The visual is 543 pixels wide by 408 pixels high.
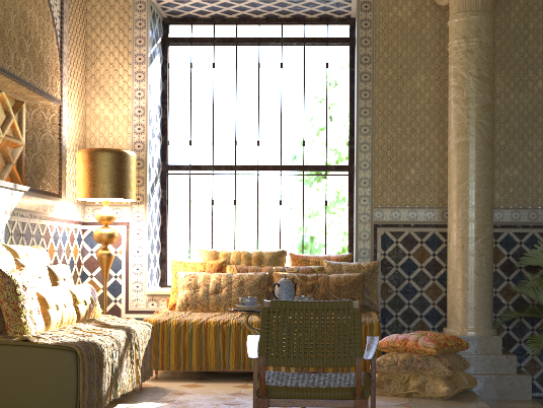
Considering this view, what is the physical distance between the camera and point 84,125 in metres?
12.3

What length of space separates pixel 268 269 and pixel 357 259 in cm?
125

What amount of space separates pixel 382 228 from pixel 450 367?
3.04 metres

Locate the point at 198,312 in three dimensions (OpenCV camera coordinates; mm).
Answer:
(-927, 1368, 11349)

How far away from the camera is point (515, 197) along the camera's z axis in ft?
38.9

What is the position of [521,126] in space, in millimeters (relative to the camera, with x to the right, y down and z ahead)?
(3338, -1034, 11912)

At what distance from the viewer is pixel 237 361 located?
35.0 feet

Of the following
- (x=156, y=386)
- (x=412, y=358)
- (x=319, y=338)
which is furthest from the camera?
(x=156, y=386)

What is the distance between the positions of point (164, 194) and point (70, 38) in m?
2.66

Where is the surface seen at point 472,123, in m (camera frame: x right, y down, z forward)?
(2.49, -0.99, 11.04)

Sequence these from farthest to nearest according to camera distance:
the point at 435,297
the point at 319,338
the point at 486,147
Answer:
the point at 435,297
the point at 486,147
the point at 319,338

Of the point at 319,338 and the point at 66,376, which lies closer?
the point at 319,338

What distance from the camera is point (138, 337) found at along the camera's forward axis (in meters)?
9.50

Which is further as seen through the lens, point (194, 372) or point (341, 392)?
point (194, 372)

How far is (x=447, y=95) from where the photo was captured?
1201 centimetres

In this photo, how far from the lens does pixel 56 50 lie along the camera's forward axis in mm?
11106

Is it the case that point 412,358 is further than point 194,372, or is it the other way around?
point 194,372

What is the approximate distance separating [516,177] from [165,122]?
5066 mm

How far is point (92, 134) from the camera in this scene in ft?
40.5

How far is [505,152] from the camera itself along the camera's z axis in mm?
11891

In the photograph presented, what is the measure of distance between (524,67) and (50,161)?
6.27m

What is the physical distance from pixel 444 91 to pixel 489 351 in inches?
139

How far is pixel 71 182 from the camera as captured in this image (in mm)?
11718
